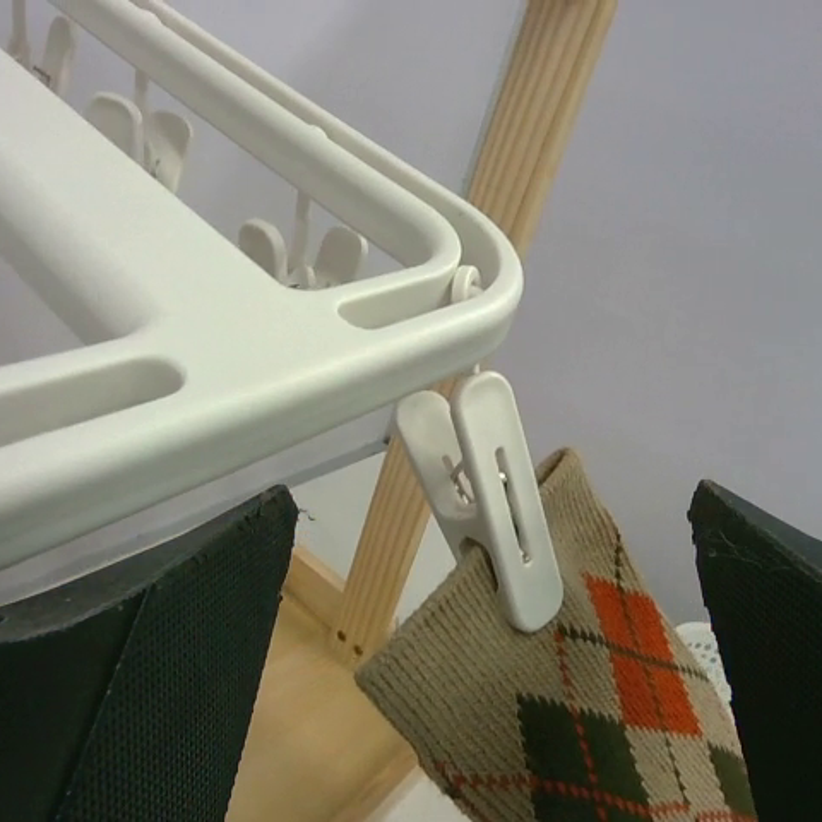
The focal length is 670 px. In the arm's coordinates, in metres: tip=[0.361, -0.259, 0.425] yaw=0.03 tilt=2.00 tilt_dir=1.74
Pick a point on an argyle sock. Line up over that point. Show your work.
Argyle sock: pixel (589, 718)
Going straight down, the gripper lands at: (486, 497)
Error right in the picture: about 0.034 m
Error up in the picture: about -0.023 m
Picture right, in the arm's axes = (cos(yaw), sin(yaw)) = (cos(0.03), sin(0.03)) = (1.000, 0.030)
Picture up, in the arm's axes = (-sin(yaw), cos(yaw)) = (-0.030, 1.000)
Move = error right * picture right + error up * picture up = 0.034 * (1.000, 0.030) + (-0.023) * (-0.030, 1.000) = (0.035, -0.022) m
Target = tip + move = (0.361, -0.259) + (0.035, -0.022) = (0.396, -0.281) m
Distance to move = sqrt(0.035^2 + (-0.022)^2) = 0.041 m
Lined up already (within 0.02 m)? 0.041 >= 0.02, so no
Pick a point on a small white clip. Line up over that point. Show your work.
Small white clip: pixel (463, 440)
Going straight down, the gripper lands at: (486, 497)
Error right in the picture: about -0.009 m
Error up in the picture: about -0.002 m
Picture right, in the arm's axes = (cos(yaw), sin(yaw)) = (cos(0.03), sin(0.03)) = (1.000, 0.030)
Picture up, in the arm's axes = (-sin(yaw), cos(yaw)) = (-0.030, 1.000)
Move = error right * picture right + error up * picture up = -0.009 * (1.000, 0.030) + (-0.002) * (-0.030, 1.000) = (-0.009, -0.002) m
Target = tip + move = (0.361, -0.259) + (-0.009, -0.002) = (0.352, -0.261) m
Distance to move = sqrt((-0.009)^2 + (-0.002)^2) = 0.009 m
Lined up already (within 0.02 m)? 0.009 < 0.02, so yes
